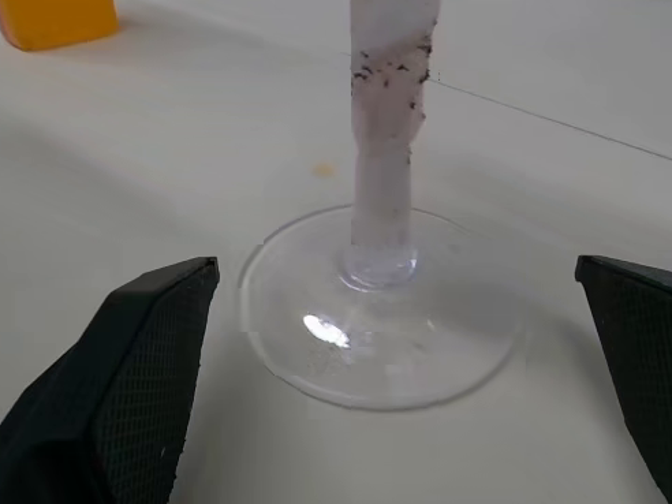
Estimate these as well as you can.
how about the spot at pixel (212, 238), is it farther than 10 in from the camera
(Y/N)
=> N
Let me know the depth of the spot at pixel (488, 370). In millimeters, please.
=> Approximately 114 mm.
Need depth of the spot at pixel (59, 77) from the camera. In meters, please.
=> 0.239 m.
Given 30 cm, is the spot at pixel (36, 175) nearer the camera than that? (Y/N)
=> Y
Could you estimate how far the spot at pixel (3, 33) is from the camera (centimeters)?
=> About 27.3 cm.
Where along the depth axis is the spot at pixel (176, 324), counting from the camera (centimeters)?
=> 8.0 cm, roughly.
